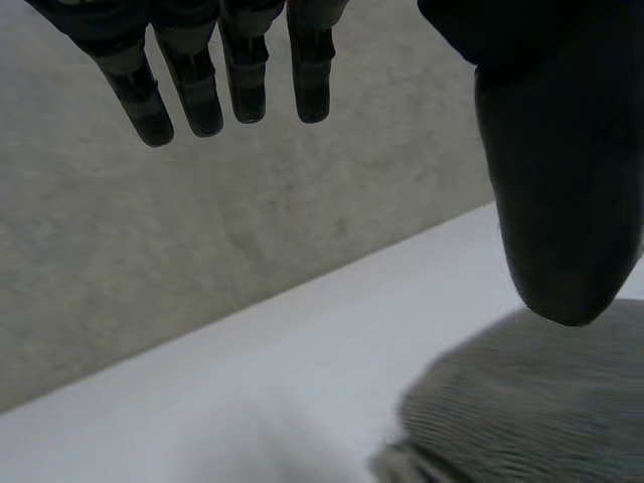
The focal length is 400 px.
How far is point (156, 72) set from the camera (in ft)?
1.897

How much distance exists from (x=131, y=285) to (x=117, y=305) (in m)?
0.035

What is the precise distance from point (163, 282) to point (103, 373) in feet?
0.499

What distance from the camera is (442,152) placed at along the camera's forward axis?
82.4 cm

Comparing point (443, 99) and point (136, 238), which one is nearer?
point (136, 238)

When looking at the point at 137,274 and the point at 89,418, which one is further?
the point at 137,274

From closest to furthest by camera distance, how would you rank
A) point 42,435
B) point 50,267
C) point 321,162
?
point 42,435 < point 50,267 < point 321,162

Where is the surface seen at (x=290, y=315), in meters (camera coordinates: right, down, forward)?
(-0.049, 0.105, 0.588)

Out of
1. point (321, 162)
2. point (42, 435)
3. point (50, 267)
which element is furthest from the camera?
point (321, 162)

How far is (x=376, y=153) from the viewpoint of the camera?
756mm

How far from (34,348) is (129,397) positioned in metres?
0.171

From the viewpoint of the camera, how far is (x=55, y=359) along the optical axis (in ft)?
1.802

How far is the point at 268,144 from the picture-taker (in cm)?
66.3

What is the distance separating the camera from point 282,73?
663 mm

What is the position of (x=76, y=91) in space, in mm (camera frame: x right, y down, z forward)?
(-340, -213, 540)

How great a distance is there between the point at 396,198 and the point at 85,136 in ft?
1.762

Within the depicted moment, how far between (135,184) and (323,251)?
0.327m

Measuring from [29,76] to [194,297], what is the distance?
0.373 m

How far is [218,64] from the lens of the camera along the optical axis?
611 mm

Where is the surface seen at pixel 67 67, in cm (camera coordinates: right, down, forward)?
(-34.8, -24.2, 53.4)

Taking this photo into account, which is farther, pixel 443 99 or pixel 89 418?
pixel 443 99

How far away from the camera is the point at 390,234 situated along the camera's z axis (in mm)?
781

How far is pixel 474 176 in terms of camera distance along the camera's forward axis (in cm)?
86.8
